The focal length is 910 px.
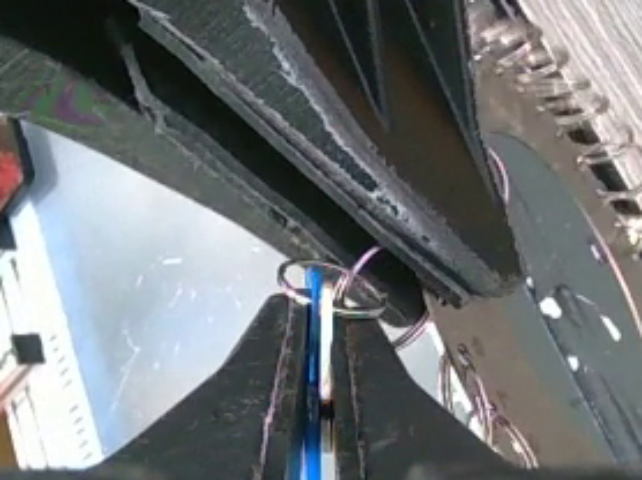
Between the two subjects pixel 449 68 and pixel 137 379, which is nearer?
pixel 449 68

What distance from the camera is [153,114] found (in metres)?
0.14

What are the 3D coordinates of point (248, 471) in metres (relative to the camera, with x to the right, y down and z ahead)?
(-0.006, 0.020, 0.079)

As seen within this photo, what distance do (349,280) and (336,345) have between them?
1.18 inches

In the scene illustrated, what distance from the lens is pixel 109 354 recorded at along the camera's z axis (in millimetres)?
726

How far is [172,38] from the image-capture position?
0.13 metres

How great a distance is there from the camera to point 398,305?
15.5 centimetres

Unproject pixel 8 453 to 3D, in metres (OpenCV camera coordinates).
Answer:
(-0.288, 0.196, 0.843)

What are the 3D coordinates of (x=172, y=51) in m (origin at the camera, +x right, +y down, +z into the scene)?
(-0.022, -0.028, 0.136)

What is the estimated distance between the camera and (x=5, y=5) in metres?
0.13

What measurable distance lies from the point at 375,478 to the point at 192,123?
7.7cm

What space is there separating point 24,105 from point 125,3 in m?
0.02

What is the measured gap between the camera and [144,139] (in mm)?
144

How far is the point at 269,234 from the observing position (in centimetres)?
15.4

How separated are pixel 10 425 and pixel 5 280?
0.13 metres

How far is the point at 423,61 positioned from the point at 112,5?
0.06 m

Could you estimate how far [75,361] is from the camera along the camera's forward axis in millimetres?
761

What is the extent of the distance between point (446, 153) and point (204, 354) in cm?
50.6

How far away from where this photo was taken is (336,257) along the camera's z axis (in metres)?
0.15
